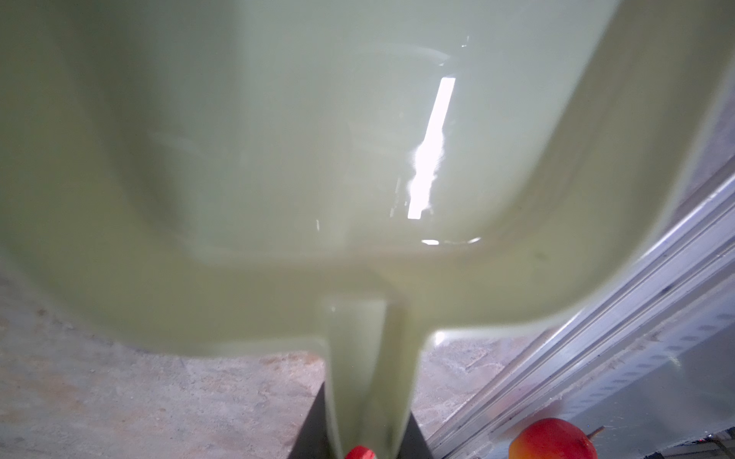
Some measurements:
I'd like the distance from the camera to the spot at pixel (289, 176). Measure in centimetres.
7.1cm.
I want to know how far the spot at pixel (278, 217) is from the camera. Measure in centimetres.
7.7cm.
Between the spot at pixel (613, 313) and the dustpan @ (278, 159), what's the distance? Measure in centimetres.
19.2cm.
